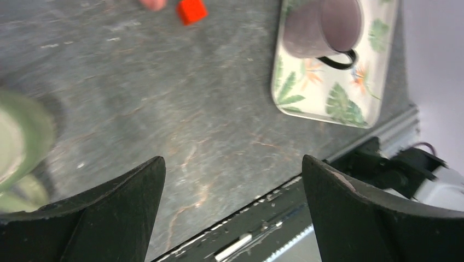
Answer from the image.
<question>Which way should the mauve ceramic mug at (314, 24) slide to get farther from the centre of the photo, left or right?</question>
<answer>right</answer>
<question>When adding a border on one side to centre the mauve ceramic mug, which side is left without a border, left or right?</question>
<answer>left</answer>
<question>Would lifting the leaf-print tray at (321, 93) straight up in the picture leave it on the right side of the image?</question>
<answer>yes</answer>
